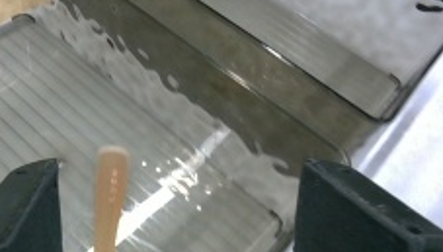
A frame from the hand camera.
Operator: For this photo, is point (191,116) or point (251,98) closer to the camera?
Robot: point (251,98)
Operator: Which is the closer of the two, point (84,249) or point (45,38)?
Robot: point (84,249)
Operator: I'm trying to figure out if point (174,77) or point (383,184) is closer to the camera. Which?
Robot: point (174,77)
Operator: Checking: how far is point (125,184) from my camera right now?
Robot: 0.252 m
